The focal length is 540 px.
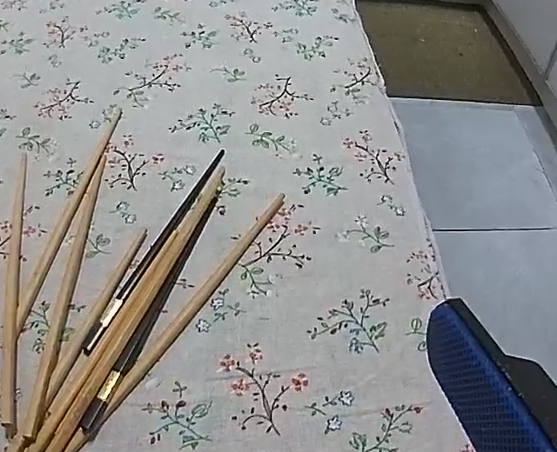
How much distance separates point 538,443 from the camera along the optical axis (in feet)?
0.23

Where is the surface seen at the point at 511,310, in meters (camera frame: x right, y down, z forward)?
(0.336, 0.128, 0.719)

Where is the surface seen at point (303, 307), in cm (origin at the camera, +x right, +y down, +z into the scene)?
(1.7, 5.3, 34.8)

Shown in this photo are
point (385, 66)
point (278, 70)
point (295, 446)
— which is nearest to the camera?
point (295, 446)

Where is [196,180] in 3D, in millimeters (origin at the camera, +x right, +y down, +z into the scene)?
(-63, -35, 411)

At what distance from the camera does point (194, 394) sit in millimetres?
306

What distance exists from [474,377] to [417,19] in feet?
4.01

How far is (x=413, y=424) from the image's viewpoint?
0.30m

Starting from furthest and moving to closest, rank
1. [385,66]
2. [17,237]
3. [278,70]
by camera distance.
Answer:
[385,66] > [278,70] > [17,237]

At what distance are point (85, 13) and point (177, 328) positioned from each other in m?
0.40

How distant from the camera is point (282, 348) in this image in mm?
329

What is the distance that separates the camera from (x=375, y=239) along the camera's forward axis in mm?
384

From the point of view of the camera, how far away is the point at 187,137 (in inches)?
17.23

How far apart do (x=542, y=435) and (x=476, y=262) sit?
74.0cm

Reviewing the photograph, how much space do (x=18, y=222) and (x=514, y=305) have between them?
65.6 centimetres

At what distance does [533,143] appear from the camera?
3.075ft

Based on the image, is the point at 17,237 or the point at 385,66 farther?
the point at 385,66

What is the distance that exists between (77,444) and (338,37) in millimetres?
453

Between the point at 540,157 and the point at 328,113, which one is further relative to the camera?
the point at 540,157

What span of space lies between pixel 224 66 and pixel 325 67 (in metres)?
0.10

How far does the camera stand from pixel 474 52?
1.11m

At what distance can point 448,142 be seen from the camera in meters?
0.92

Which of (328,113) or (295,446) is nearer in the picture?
(295,446)
